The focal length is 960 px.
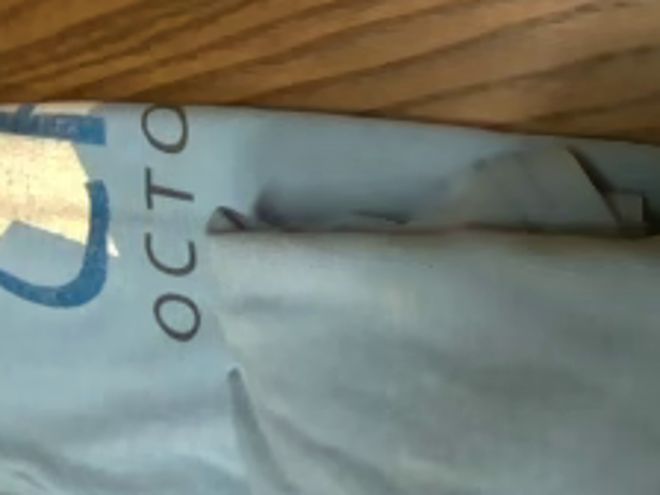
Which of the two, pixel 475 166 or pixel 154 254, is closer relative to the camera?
pixel 475 166

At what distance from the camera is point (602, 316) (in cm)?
17.9

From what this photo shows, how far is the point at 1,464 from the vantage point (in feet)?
1.02

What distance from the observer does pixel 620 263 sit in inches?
6.95

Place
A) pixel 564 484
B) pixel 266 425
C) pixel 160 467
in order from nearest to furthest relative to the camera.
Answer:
pixel 564 484 < pixel 266 425 < pixel 160 467

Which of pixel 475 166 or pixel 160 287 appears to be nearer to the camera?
pixel 475 166

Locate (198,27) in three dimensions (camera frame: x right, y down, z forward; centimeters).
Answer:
(-3.3, -5.6, 24.7)

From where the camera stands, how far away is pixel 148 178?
0.26 m

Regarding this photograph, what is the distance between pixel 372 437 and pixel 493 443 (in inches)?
1.06

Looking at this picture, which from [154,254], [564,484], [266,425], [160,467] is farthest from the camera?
[160,467]

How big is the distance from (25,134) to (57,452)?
0.10 meters

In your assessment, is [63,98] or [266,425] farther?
[63,98]

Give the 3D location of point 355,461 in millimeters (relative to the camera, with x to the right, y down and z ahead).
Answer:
(6, 47, 208)

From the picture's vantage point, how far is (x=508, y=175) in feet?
0.71

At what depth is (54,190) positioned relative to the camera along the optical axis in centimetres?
26.6

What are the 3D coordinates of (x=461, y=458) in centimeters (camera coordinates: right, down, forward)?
(2.7, 4.4, 19.7)

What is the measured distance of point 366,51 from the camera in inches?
9.03

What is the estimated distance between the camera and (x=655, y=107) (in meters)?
0.20

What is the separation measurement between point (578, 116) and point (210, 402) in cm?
13.1

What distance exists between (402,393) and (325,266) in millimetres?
31

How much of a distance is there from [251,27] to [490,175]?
0.232 ft

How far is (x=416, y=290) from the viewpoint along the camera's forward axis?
0.19 metres

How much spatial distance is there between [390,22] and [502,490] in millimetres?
109
